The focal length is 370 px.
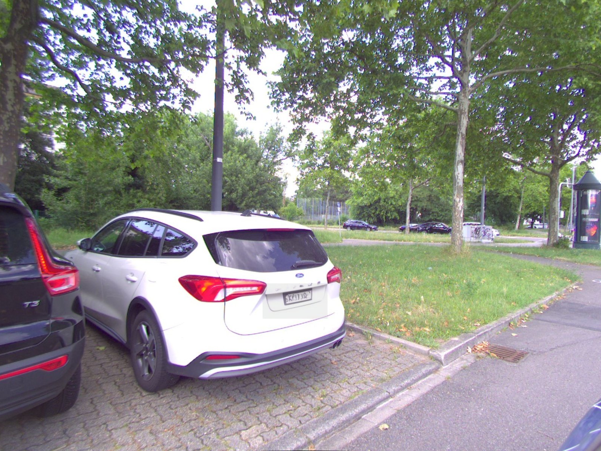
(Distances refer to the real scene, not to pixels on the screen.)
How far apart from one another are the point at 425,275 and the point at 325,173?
3208 cm

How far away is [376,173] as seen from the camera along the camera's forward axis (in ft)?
115

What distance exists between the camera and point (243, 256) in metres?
2.86

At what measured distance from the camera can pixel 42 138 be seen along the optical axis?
2227 centimetres

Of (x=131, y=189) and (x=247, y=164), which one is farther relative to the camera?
(x=247, y=164)

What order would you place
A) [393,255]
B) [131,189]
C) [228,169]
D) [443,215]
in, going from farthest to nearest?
1. [443,215]
2. [228,169]
3. [131,189]
4. [393,255]

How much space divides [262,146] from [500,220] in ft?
171

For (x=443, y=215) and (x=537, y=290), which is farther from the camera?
(x=443, y=215)

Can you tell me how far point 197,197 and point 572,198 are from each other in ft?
262

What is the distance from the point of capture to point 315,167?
4474 cm

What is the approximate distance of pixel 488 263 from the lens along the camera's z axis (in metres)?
10.7

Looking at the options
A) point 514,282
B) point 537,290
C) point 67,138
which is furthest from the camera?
point 67,138

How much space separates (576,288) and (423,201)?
54773mm

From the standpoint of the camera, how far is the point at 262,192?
91.2ft

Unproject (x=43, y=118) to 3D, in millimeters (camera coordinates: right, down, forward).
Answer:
(-8196, -3277, 11947)

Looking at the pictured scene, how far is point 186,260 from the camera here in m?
3.01

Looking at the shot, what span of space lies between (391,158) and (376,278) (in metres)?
12.4

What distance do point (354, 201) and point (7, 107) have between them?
195ft

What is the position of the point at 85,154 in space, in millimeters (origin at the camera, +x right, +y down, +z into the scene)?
(-7972, -2545, 13911)

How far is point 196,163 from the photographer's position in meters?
27.1

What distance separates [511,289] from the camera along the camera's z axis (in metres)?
7.19

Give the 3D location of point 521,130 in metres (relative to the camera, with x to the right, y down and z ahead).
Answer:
(11.18, -4.60, 18.69)

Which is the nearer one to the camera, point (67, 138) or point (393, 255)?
point (393, 255)
